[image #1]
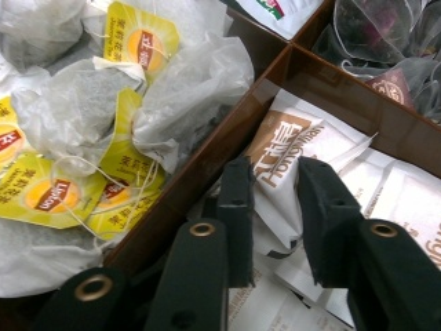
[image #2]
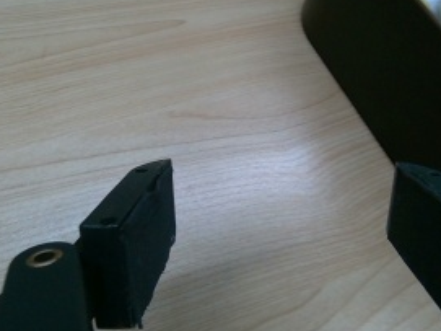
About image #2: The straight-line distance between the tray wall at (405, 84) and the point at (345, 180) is 49 millimeters.
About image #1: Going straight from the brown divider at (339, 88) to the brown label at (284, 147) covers 35 millimeters.
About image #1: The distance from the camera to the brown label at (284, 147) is 103 millimeters.
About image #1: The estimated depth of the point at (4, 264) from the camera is 88 millimeters.
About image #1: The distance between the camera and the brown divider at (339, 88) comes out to 112 millimeters.
